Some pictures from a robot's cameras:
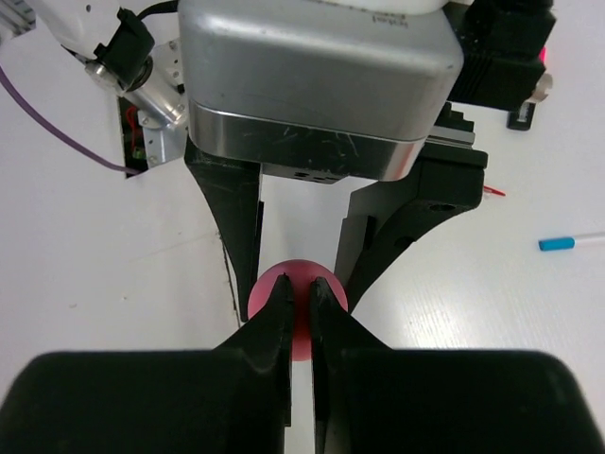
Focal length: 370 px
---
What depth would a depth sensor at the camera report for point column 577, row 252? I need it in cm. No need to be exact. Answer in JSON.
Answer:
{"result_cm": 39}
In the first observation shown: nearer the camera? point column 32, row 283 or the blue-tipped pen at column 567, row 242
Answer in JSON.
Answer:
{"result": "blue-tipped pen at column 567, row 242"}
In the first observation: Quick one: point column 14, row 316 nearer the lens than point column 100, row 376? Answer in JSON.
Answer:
{"result": false}
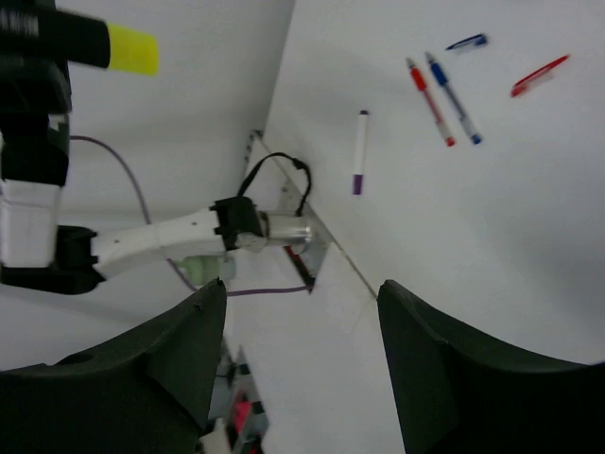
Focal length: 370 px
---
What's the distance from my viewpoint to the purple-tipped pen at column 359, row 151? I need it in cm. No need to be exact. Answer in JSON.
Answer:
{"result_cm": 55}
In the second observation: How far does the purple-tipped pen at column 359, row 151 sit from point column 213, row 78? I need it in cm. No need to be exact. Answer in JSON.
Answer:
{"result_cm": 45}
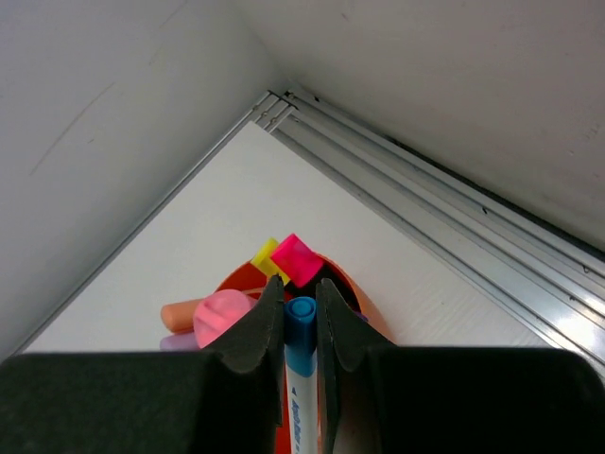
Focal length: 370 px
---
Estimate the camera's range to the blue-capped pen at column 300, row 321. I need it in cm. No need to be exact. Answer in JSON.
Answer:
{"result_cm": 13}
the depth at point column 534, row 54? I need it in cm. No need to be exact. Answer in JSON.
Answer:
{"result_cm": 21}
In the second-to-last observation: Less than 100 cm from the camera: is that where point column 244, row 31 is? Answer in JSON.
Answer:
{"result": true}
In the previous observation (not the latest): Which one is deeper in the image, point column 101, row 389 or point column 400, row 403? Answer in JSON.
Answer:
{"result": "point column 400, row 403"}
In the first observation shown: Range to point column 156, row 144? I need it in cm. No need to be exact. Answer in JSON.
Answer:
{"result_cm": 54}
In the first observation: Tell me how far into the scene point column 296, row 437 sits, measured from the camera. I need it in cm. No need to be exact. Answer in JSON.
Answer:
{"result_cm": 42}
